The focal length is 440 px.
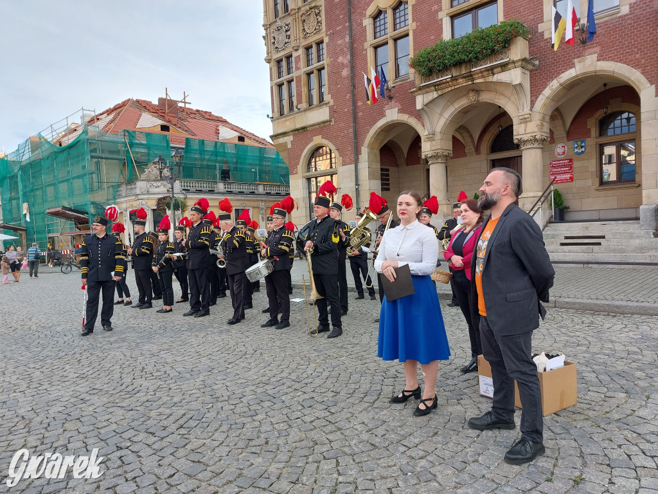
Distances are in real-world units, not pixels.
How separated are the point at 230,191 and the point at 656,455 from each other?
3751 cm

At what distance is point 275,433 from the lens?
362 cm

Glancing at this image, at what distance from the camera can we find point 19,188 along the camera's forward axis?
40906 mm

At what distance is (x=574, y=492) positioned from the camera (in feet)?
8.68

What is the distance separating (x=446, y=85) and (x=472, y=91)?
979mm

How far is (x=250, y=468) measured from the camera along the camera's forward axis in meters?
3.11

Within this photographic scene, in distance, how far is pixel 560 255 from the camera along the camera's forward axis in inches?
527

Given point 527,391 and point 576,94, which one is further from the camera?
point 576,94

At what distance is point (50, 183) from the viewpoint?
124 feet

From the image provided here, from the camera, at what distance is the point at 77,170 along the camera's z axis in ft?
115

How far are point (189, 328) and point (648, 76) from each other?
14661mm

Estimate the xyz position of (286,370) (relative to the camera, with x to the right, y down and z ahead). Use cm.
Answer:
(-50, 147, 523)

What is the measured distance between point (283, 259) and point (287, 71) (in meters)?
18.8

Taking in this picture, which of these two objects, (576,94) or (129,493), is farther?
(576,94)

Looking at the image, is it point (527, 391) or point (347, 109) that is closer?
point (527, 391)

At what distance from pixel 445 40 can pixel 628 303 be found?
12.8 meters

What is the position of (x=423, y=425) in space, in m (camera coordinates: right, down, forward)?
(0.78, 1.47, 3.62)

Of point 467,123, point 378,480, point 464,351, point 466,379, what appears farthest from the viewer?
point 467,123

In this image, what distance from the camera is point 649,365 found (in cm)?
464

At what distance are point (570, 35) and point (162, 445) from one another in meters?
14.9

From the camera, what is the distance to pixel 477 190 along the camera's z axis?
794 inches

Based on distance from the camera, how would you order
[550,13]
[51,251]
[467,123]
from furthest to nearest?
[51,251], [467,123], [550,13]

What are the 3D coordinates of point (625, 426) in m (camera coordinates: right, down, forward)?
(2.31, 1.39, 3.41)
